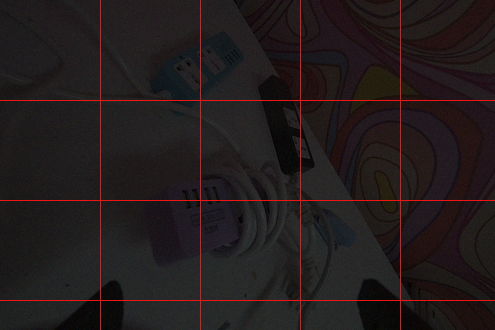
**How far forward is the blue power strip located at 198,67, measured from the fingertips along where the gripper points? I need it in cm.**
24.4 cm along the approach axis.

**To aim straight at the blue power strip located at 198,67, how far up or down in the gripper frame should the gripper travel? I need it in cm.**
4.6 cm up relative to the gripper axis.

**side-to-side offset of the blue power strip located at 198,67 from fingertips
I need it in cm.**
Something like 5.0 cm to the left.

